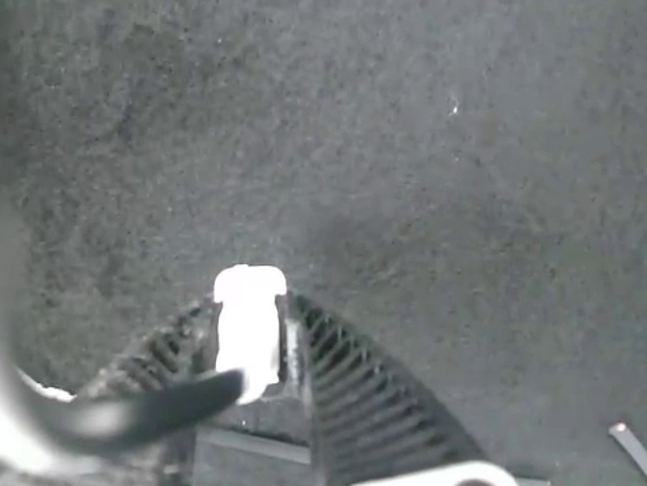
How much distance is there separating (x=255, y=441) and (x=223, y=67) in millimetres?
104

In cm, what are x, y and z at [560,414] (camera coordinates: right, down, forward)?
(6.8, 4.9, 18.1)

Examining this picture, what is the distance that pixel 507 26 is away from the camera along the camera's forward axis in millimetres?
149

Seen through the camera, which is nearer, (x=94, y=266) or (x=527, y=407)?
(x=94, y=266)

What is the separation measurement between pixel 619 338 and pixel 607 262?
23 mm

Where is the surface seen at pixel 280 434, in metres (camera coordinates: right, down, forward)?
(-0.012, 0.054, 0.175)

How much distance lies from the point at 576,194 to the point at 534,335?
40mm

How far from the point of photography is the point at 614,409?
183 millimetres

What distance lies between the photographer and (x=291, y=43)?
0.475ft

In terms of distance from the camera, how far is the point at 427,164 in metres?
0.156

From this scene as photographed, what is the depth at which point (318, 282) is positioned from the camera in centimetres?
16.3

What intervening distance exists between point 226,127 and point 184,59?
0.75 inches

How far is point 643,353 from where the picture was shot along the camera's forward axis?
0.178 metres

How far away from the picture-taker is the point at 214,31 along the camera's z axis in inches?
5.59

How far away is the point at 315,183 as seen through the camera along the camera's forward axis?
0.508 ft

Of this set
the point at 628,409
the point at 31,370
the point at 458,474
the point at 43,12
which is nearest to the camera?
the point at 458,474

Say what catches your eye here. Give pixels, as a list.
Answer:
- small white block (248,333)

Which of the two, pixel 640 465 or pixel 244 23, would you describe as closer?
pixel 244 23
